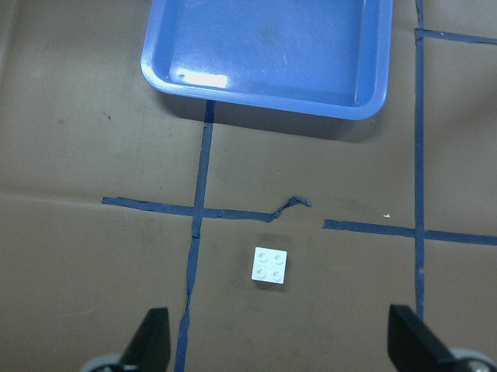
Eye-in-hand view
To point right at the blue tray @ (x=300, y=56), I need to shift 5 cm to the right and 19 cm up.
The axial distance from the jaws to the white block is 19 cm.
The approach-axis offset between the TCP and the blue tray is 28 cm.
